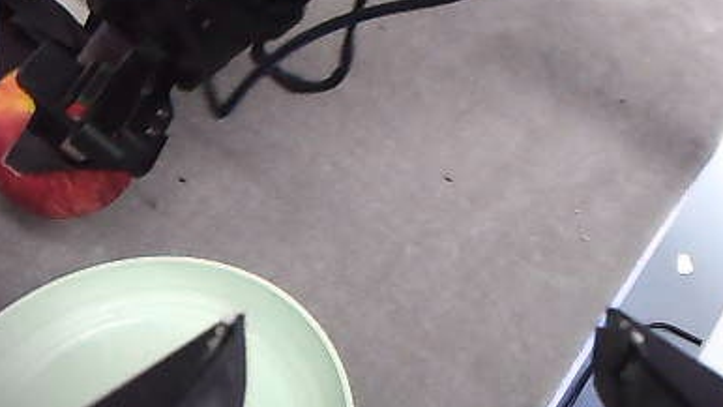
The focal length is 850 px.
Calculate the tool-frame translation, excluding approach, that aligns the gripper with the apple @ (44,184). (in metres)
0.20 metres to the left and 0.09 metres down
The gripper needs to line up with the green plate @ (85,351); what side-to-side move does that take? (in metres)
0.17 metres to the left
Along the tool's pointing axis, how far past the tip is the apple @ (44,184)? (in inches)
12 inches
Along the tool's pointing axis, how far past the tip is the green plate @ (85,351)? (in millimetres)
264 millimetres
